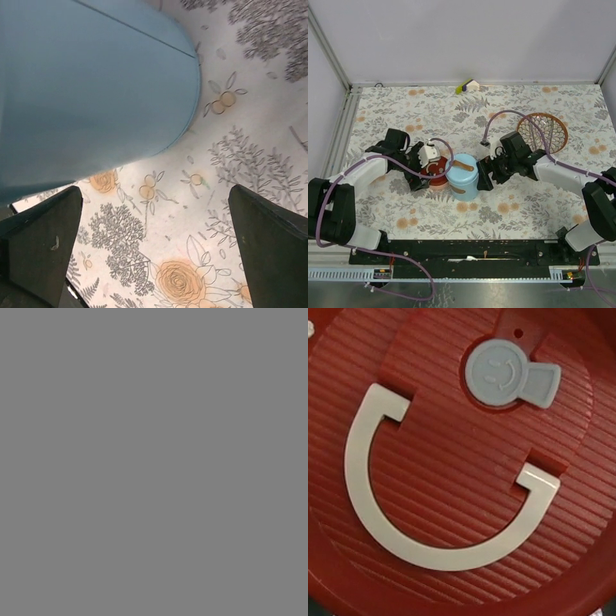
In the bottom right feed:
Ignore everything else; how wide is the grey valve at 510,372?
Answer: About 1.4 centimetres.
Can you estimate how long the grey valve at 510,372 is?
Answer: About 2.2 centimetres.
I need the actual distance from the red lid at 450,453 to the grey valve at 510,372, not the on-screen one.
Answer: About 2.4 centimetres.
